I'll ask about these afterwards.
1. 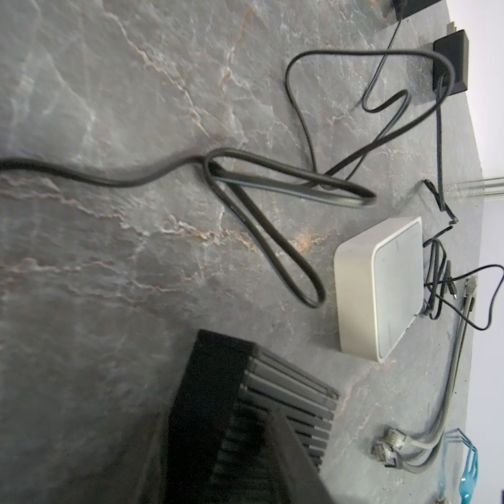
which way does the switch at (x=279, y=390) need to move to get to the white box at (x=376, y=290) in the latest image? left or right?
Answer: right
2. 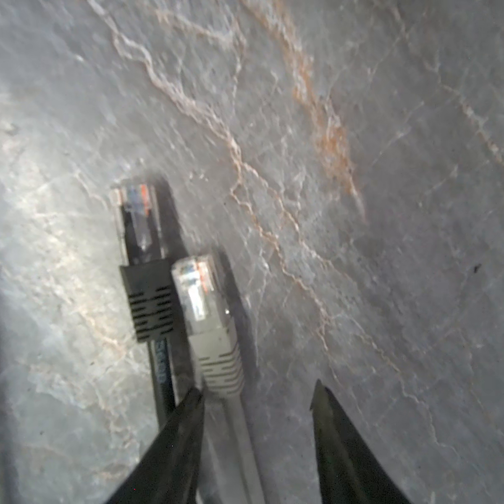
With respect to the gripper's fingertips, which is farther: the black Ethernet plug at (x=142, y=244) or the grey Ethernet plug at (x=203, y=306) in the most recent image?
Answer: the black Ethernet plug
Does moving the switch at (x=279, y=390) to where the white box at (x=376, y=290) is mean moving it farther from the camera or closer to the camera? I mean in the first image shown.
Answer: farther
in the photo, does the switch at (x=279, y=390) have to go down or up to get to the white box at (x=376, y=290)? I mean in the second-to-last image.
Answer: up
